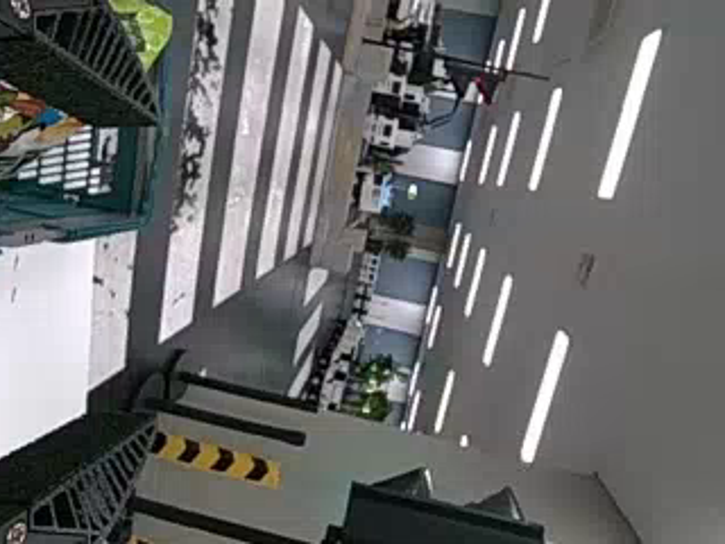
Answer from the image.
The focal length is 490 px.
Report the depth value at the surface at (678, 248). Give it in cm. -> 282.7
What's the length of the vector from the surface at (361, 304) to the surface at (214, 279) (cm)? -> 1071.8
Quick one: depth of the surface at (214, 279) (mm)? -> 3232
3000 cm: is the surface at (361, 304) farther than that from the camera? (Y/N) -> N.
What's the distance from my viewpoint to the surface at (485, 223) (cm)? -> 906.6
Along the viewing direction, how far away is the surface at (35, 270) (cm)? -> 55.0
